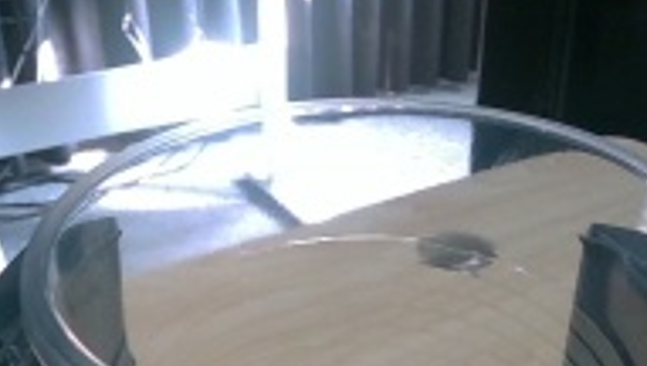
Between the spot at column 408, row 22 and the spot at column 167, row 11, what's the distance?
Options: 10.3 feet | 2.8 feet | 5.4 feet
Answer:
2.8 feet
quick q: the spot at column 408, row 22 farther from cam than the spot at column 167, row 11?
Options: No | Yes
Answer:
Yes
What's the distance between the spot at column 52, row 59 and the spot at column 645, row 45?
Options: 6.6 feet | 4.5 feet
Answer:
4.5 feet
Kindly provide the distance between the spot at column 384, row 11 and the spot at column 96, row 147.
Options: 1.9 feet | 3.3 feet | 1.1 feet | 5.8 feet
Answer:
3.3 feet
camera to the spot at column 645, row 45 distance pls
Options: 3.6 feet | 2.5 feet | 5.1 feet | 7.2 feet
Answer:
5.1 feet
